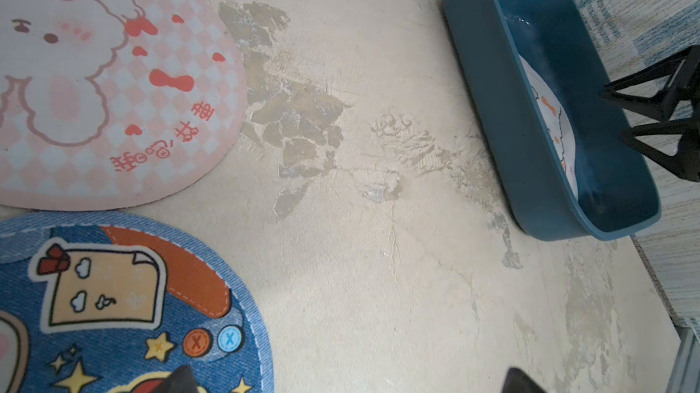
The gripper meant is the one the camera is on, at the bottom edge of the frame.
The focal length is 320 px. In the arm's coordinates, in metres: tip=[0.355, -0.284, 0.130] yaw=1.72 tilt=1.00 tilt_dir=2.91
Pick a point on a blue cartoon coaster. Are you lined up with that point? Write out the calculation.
Blue cartoon coaster: pixel (62, 307)
Where the gripper would land if it went straight down: (261, 373)
Error right in the picture ≈ -0.094 m
Error up in the picture ≈ 0.027 m
Picture right, in the arm's axes = (cos(yaw), sin(yaw)) = (cos(1.72), sin(1.72)) = (-0.149, 0.989)
Picture up, in the arm's axes = (-sin(yaw), cos(yaw)) = (-0.989, -0.149)
Move = error right * picture right + error up * picture up = -0.094 * (-0.149, 0.989) + 0.027 * (-0.989, -0.149) = (-0.013, -0.097) m
Target = tip + move = (0.355, -0.284) + (-0.013, -0.097) = (0.342, -0.381) m
Distance to move = sqrt((-0.013)^2 + (-0.097)^2) = 0.098 m
Lined up (within 0.02 m)? 0.098 >= 0.02, so no
